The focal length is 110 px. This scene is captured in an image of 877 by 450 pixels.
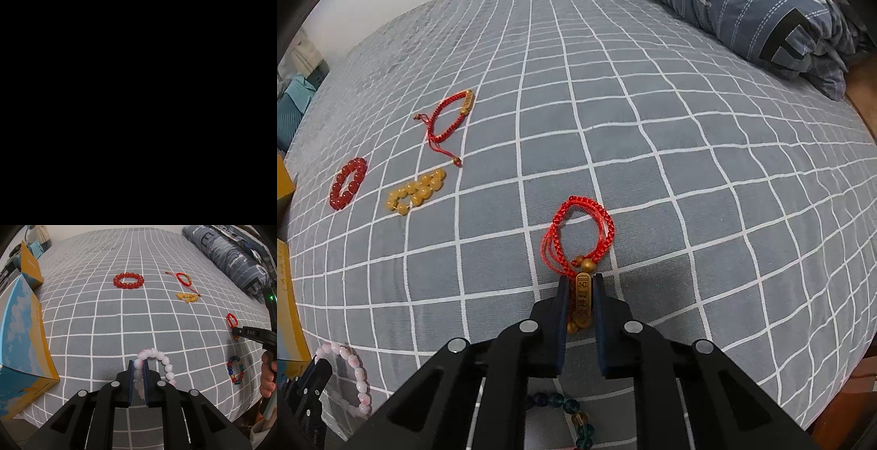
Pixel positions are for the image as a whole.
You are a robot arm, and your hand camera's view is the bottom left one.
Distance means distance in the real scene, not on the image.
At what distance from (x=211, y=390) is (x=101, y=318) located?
0.227 metres

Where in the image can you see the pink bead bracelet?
(162, 362)

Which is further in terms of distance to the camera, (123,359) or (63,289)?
(63,289)

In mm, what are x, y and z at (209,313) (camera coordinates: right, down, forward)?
(172, -61, 207)

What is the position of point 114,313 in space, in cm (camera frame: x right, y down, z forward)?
(-4.2, -4.4, 18.4)

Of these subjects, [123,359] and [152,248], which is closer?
[123,359]

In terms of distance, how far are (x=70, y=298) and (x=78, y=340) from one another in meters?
0.117

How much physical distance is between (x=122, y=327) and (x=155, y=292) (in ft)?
0.375

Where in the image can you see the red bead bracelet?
(128, 281)

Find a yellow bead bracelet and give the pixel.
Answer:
(187, 297)

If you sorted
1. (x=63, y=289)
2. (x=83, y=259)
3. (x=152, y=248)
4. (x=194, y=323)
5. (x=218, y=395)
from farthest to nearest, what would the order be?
(x=152, y=248), (x=83, y=259), (x=63, y=289), (x=194, y=323), (x=218, y=395)

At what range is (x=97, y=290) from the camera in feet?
0.696

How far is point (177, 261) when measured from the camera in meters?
0.346

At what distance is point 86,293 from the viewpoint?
0.676 feet

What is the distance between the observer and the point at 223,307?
0.736ft

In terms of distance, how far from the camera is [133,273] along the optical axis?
257 mm

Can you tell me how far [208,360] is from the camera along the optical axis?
15.8 cm

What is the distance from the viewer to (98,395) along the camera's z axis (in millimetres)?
62

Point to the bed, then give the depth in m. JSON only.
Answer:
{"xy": [121, 322], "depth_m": 0.177}

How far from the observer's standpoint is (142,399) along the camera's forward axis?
0.409 feet

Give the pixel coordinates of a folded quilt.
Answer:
(234,256)

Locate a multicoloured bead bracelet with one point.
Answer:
[235,370]

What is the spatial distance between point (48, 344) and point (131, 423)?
0.200m
